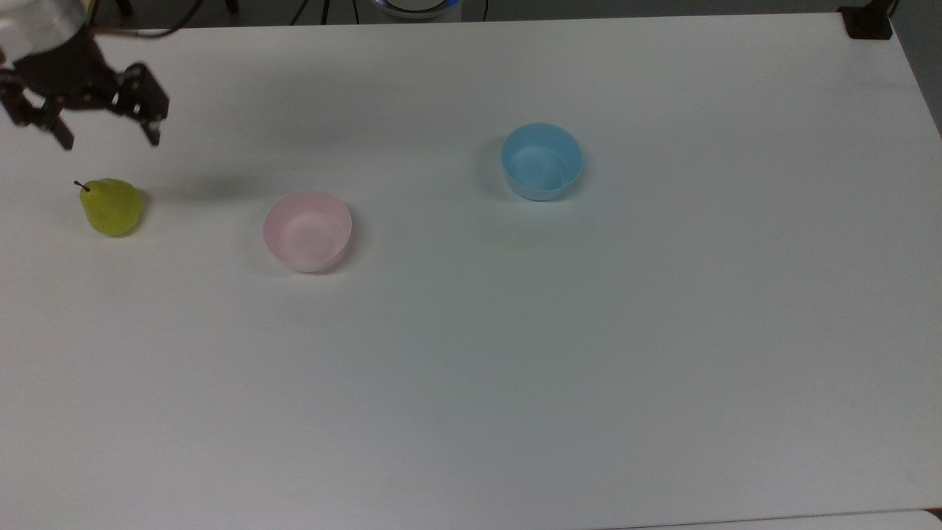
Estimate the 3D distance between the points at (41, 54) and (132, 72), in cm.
8.4
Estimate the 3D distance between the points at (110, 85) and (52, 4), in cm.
10.9
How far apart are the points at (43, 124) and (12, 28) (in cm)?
16.9
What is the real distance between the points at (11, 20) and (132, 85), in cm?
12.4
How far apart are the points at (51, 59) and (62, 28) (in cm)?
3.5
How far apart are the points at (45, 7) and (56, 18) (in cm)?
1.3
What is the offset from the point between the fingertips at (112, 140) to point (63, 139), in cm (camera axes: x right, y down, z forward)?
-4.0, 0.3, -2.4
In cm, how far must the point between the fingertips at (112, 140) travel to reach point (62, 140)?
4.8
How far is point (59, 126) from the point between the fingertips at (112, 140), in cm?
5.1
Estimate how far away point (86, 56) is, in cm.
60.1
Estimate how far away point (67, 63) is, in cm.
58.7
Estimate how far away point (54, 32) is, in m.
0.554
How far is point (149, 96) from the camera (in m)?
0.658
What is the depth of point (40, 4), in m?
0.531
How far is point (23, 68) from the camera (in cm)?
58.3
